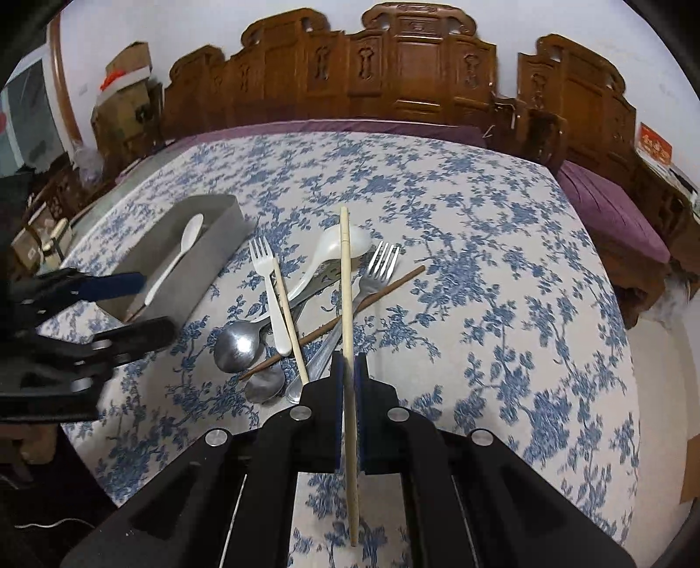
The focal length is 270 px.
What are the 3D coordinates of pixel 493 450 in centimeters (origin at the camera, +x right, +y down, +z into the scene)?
(4.1, 4.4, 5.9)

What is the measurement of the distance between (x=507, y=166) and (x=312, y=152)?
41.9cm

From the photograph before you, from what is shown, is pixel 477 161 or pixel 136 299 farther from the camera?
pixel 477 161

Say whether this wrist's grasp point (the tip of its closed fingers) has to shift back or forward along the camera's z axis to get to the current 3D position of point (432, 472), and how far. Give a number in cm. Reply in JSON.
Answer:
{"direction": "back", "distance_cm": 7.5}

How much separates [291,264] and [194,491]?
0.26m

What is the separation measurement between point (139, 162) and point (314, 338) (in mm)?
1828

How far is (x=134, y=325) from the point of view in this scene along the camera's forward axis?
108 mm

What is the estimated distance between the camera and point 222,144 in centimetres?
66.2

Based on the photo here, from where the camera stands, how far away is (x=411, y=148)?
50.0 centimetres

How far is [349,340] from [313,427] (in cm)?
5.6

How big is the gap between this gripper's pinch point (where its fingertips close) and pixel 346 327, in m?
0.02

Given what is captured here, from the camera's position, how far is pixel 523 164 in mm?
467

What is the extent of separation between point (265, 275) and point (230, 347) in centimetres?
8.9

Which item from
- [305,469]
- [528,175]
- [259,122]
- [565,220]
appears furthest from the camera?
[259,122]

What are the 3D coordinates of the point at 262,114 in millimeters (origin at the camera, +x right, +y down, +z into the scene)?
(-478, -1001, 1197)

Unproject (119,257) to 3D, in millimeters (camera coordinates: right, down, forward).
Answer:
(-412, -68, 351)

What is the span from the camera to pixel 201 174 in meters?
0.52

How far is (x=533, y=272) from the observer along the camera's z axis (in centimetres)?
26.3

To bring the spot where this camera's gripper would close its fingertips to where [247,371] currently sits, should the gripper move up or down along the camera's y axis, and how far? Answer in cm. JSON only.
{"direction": "down", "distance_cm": 2.9}

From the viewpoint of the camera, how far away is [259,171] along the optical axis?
0.47 m

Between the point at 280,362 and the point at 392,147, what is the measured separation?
49.4cm

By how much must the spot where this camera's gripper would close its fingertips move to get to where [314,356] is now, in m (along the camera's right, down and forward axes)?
(-0.030, 0.015, 0.092)

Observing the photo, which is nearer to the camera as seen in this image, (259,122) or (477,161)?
(477,161)

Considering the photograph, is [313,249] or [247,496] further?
[313,249]

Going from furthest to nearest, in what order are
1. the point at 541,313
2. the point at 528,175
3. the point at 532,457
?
1. the point at 528,175
2. the point at 541,313
3. the point at 532,457

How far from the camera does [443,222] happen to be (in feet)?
1.07

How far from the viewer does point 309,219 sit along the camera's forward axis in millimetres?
345
